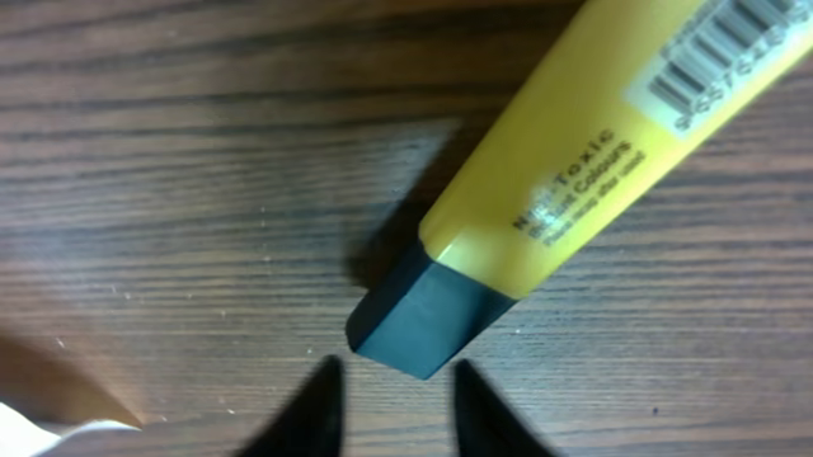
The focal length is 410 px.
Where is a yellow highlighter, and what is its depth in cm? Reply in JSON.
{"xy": [656, 65], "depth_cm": 5.1}
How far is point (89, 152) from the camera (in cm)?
8.6
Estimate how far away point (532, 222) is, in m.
0.066
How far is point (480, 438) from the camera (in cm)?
6.2
